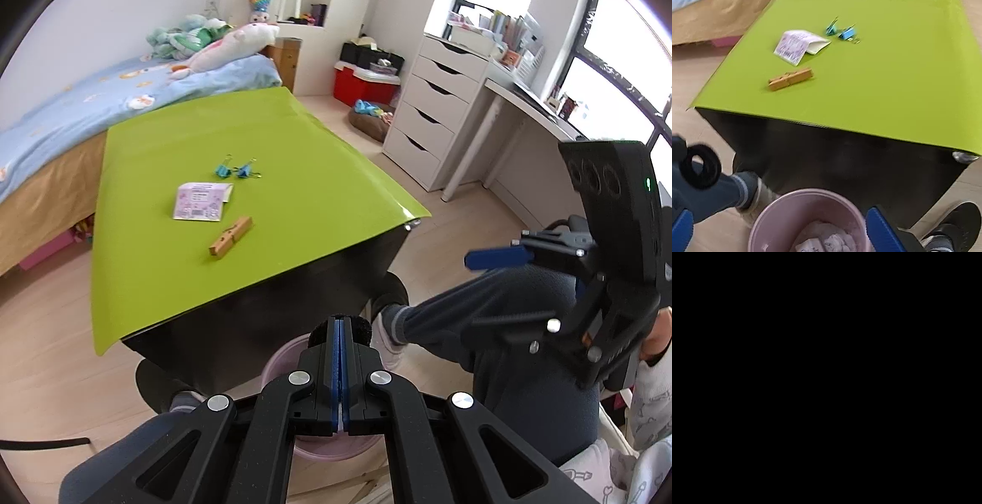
Could you work out the distance between pixel column 822, row 224 and the pink trash bin seen at column 763, row 235?
1: 0.048 m
2: 0.090 m
3: 0.171 m
4: 0.323 m
3

Could you work out the distance between pixel column 784, row 133 and pixel column 716, row 157?
1: 0.048 m
2: 0.085 m
3: 0.151 m
3

Could you work out the distance between pixel column 946, row 184 and pixel column 953, row 230?
1: 0.249 m
2: 0.450 m
3: 0.811 m
1

Could you work out the distance between pixel column 810, row 59 and pixel column 769, row 136?
1: 0.187 m
2: 0.128 m
3: 0.273 m
4: 0.398 m
2

What's the z-distance of pixel column 810, row 59 from the camera?
1: 0.723 m
2: 0.154 m
3: 0.334 m
3

What's the camera depth reading for pixel column 822, row 224?
1: 0.518 m
2: 0.245 m
1

Need depth of the pink trash bin seen at column 763, row 235 from the camera.
1: 0.088 m
2: 0.185 m
3: 0.390 m
4: 0.042 m
3

